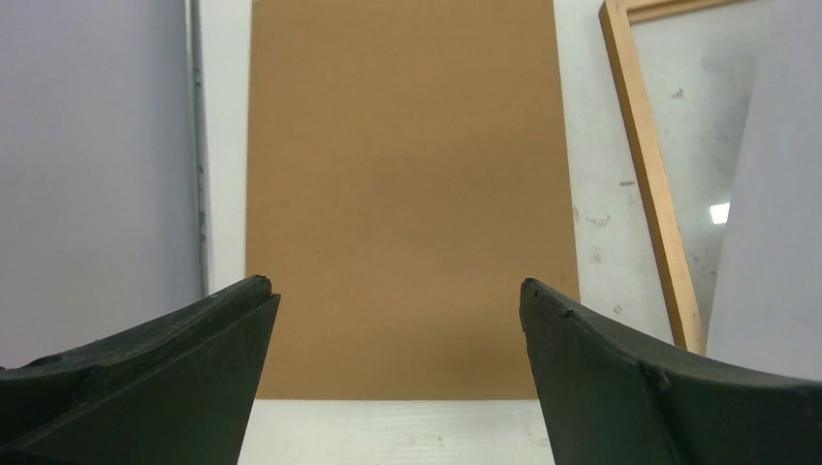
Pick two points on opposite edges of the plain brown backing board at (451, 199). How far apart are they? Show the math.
Real size ≈ 30.3 cm
Endpoints: (248, 199), (570, 199)
Size in pixels = 570 - 248 = 322 px
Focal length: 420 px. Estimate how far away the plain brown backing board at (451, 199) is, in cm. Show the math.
Distance from the camera = focal length * real size / size in pixels = 420 * 30.3 / 322 = 39.5 cm
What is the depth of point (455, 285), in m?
0.372
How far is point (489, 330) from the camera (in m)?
0.363
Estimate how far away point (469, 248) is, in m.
0.374
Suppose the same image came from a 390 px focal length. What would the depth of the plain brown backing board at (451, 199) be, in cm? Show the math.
Distance from the camera = focal length * real size / size in pixels = 390 * 30.3 / 322 = 36.7 cm
